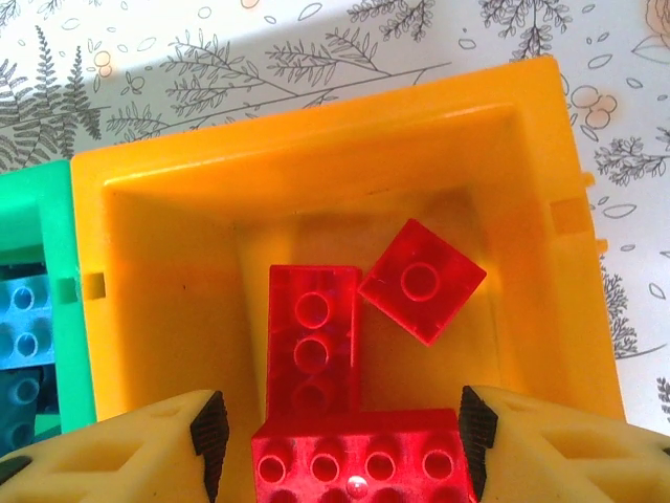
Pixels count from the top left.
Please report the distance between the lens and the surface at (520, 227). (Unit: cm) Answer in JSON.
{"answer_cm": 10.1}

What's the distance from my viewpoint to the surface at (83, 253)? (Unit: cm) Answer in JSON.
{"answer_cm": 10.3}

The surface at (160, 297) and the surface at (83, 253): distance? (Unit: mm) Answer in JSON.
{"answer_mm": 24}

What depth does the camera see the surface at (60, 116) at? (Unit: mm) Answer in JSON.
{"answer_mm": 201}

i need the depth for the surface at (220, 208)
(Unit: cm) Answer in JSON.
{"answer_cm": 14.2}

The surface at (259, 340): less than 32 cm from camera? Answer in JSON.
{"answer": true}

